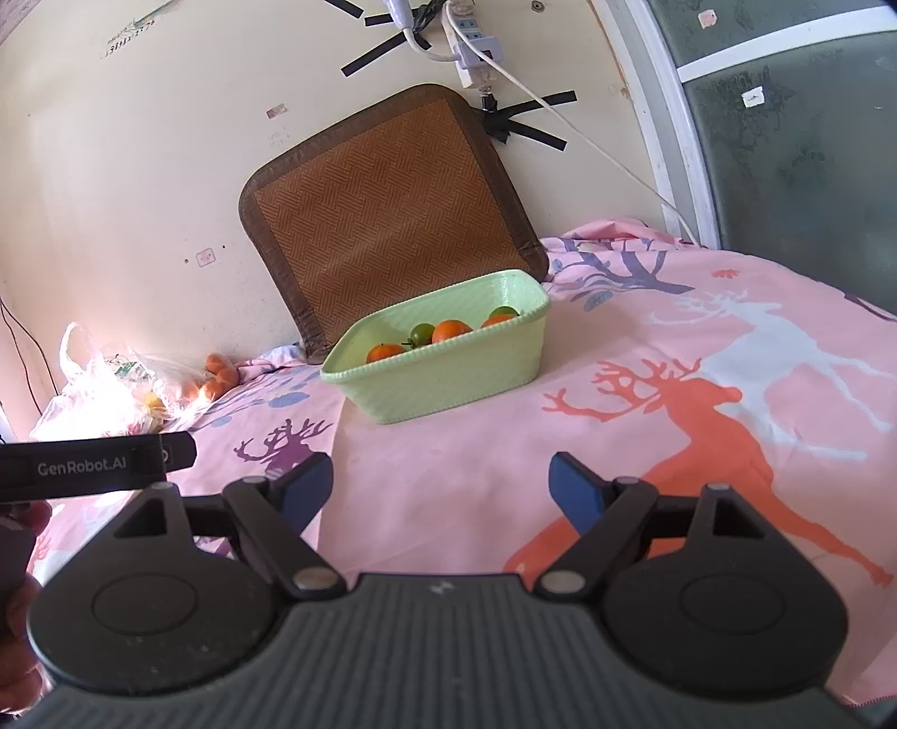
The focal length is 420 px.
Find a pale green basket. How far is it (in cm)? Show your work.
Location: (490, 360)
Opposite edges: (333, 383), (545, 317)
Size in pixels = sqrt((545 - 333)^2 + (383 - 317)^2) = 222 px
Actual size ≈ 14.2 cm
Depth = focal length * actual size / size in pixels = 420 * 14.2 / 222 = 26.9 cm
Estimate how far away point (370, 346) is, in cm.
38.9
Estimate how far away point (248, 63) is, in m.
0.481
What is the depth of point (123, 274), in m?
0.574
